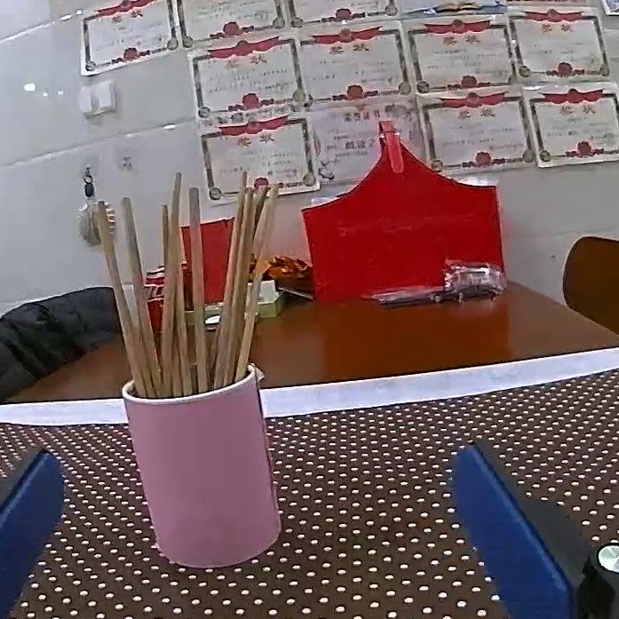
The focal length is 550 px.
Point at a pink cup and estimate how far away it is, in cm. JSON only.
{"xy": [204, 464], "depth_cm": 29.0}
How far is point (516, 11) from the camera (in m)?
1.15
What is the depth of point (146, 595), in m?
0.27
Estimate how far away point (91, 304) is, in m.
1.14
